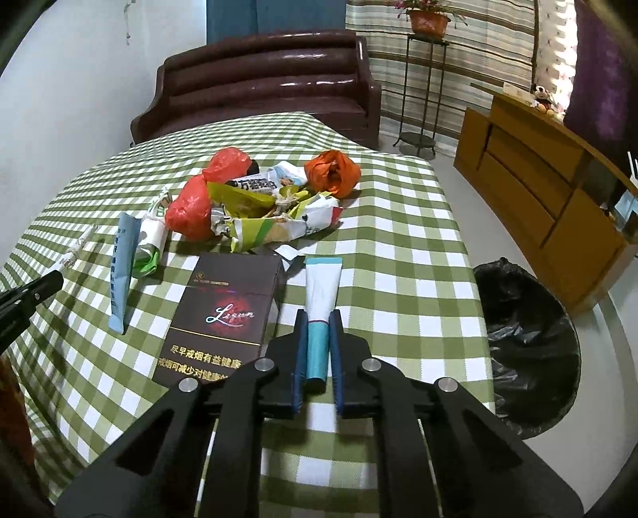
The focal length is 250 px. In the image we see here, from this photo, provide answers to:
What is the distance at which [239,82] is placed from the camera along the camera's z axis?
1596 mm

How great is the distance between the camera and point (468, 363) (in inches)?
4.43

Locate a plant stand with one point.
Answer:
(426, 80)

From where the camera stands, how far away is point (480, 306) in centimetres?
13.9

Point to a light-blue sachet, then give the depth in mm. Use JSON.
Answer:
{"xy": [123, 271], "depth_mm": 131}

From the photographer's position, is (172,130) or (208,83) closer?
(172,130)

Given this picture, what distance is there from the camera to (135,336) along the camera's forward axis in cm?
12.6

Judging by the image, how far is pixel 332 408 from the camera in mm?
101

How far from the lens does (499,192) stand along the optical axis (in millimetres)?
1089

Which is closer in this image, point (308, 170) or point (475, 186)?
point (308, 170)

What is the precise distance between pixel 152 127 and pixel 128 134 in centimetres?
49.9

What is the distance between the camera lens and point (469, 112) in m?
1.176

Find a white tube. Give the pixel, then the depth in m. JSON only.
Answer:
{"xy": [321, 293], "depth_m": 0.137}

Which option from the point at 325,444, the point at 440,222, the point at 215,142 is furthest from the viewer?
the point at 215,142

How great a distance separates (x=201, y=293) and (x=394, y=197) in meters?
0.181

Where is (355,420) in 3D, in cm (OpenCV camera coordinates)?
(1.7, 7.6, 9.6)

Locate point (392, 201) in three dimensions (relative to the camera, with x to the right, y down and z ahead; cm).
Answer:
(6.7, -5.0, 21.2)

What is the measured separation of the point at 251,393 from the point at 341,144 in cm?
44.3

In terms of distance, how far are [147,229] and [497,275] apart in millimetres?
390

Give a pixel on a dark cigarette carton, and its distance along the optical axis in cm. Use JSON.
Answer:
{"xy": [223, 318], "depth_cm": 11.4}

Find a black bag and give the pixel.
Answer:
(526,342)

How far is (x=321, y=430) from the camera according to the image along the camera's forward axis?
93mm

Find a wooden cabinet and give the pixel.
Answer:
[550,179]
